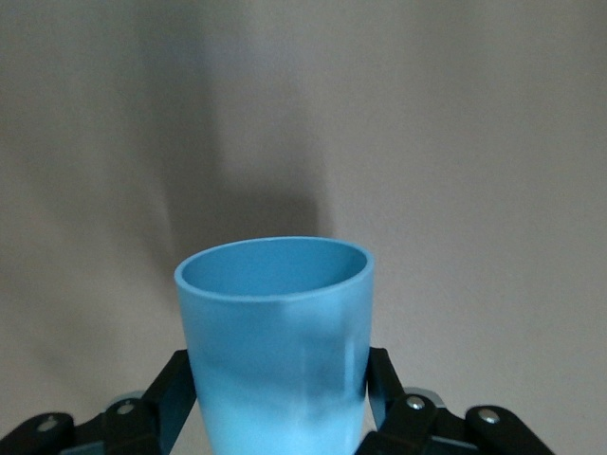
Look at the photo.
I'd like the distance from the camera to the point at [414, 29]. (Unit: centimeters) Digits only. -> 19.6
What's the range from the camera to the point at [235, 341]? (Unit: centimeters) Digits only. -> 12.0
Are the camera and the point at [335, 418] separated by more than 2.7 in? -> yes
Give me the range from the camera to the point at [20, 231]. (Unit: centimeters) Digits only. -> 18.2
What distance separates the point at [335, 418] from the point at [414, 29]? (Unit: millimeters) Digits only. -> 194
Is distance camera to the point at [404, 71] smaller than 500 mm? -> yes
